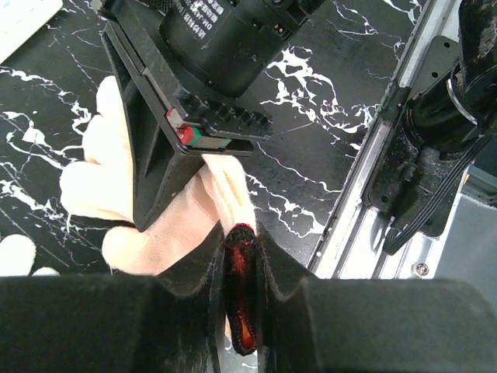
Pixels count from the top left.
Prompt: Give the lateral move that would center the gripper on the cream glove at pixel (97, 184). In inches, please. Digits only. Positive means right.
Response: -4.0

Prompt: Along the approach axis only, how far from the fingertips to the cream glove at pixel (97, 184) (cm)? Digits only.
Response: 5.6

